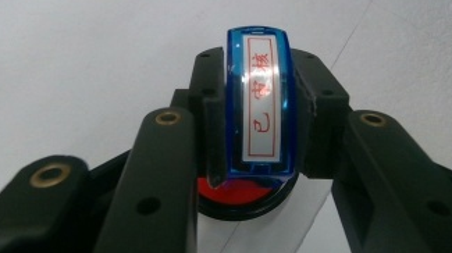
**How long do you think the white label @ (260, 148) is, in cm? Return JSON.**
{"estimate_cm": 4.3}

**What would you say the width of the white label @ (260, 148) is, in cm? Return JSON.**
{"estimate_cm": 1.2}

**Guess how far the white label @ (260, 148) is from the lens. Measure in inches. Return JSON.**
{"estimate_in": 3.8}

